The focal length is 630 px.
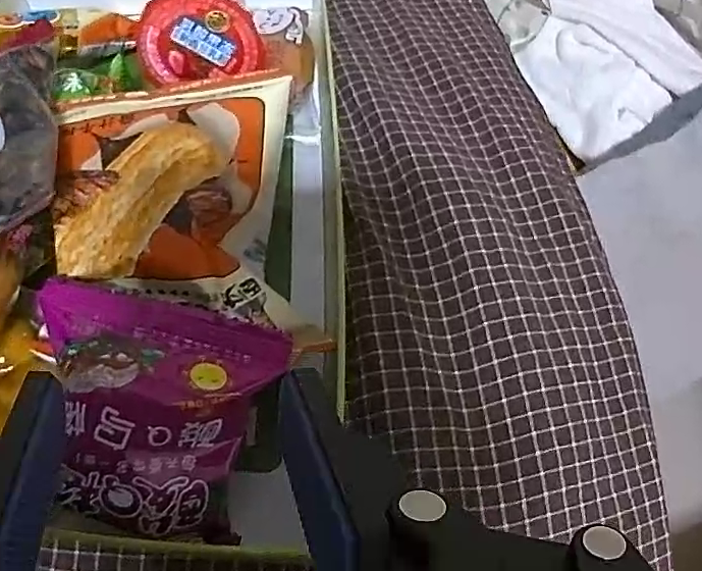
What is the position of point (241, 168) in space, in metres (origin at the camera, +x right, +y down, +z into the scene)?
(-0.030, -0.033, 0.171)

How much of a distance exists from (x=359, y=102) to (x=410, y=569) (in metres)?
0.204

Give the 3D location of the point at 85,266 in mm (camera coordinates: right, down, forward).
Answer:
(-69, -4, 152)

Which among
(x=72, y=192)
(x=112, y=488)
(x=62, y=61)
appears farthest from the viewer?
(x=62, y=61)

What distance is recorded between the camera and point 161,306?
0.490 feet

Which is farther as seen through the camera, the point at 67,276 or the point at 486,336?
the point at 486,336

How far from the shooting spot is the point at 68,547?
0.157 m

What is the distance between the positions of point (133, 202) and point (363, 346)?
3.22 inches

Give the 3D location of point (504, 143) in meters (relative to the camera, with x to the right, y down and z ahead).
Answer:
(0.064, -0.054, 0.242)

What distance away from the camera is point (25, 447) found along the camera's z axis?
8.4 cm

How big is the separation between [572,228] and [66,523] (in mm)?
194

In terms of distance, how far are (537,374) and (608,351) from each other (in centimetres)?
3.3

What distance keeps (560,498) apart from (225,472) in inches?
3.95

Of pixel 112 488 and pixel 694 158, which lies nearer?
pixel 112 488

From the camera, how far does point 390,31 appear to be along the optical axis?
0.921 ft

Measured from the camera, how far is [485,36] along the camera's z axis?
28.2 cm

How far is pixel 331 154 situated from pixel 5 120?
0.102m

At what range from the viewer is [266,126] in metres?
0.181

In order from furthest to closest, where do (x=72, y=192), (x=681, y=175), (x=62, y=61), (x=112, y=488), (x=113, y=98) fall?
(x=681, y=175) → (x=62, y=61) → (x=113, y=98) → (x=72, y=192) → (x=112, y=488)

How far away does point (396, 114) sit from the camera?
241 millimetres

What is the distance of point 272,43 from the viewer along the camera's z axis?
21.8 cm

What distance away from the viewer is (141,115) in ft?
0.574

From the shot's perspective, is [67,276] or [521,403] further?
[521,403]
